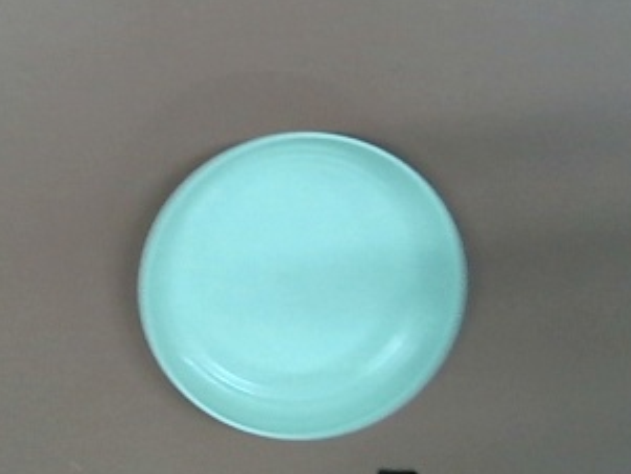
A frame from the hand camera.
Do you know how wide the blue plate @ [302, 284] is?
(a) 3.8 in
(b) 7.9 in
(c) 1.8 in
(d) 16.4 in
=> b
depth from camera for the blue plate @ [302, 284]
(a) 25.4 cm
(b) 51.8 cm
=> b
